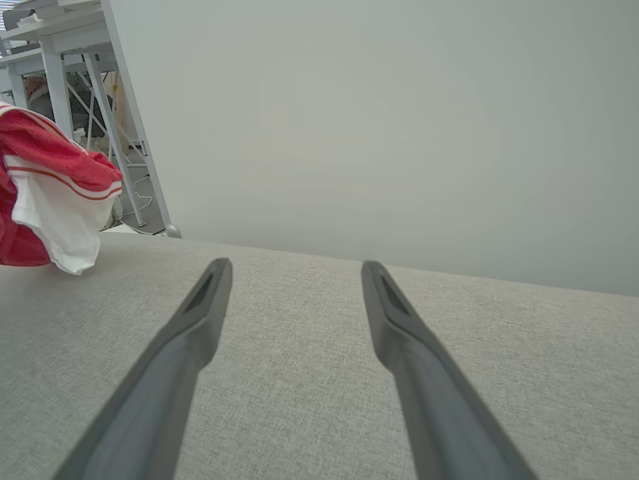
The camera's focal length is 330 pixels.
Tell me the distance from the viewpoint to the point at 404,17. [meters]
about 0.407 m
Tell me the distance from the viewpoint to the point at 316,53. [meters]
about 0.462 m
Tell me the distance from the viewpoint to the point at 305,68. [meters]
about 0.476 m
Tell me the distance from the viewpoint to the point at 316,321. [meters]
about 0.270 m
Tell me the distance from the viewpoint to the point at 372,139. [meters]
about 0.489 m
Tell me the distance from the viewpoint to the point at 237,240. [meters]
about 0.686 m
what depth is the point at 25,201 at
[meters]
about 0.272 m
